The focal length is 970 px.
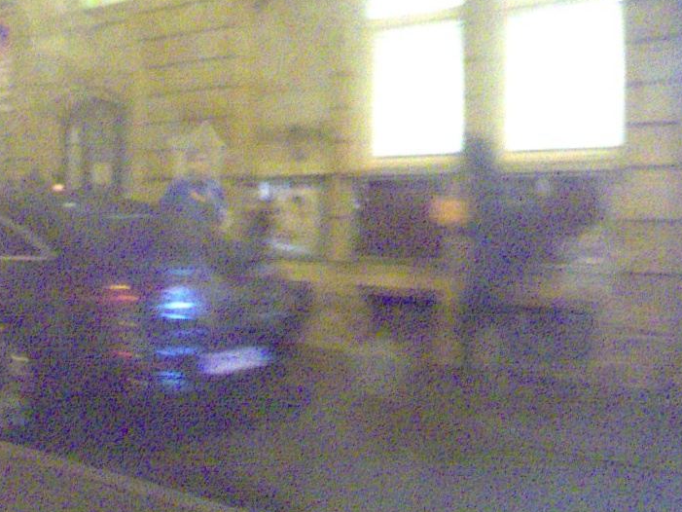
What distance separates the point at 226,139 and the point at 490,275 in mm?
3809

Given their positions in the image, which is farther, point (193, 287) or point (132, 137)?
point (132, 137)

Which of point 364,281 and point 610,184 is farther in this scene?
point 364,281

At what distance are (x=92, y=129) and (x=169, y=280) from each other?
22.9ft

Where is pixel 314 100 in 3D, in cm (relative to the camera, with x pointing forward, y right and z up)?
(969, -28, 152)

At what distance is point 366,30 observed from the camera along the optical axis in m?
9.22

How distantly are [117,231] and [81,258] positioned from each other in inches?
15.3

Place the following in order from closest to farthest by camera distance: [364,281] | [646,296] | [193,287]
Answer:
[193,287], [646,296], [364,281]

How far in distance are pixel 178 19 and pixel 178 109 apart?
958mm

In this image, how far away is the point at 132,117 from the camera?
11154mm

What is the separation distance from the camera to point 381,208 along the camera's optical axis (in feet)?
29.7

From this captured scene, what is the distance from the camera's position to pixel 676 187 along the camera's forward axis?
735 cm

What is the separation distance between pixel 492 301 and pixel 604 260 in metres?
0.97

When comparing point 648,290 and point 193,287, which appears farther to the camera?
point 648,290

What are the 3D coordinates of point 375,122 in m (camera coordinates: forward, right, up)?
(9.33, 0.31, 1.25)

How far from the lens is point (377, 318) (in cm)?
916

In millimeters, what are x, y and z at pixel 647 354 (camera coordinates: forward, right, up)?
(7406, 2226, -692)

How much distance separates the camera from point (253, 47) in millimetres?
10046

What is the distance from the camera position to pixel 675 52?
23.8 feet

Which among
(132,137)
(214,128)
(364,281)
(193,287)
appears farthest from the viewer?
(132,137)

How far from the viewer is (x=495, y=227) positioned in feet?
23.8

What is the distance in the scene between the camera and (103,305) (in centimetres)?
547

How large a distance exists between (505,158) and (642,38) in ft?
4.51
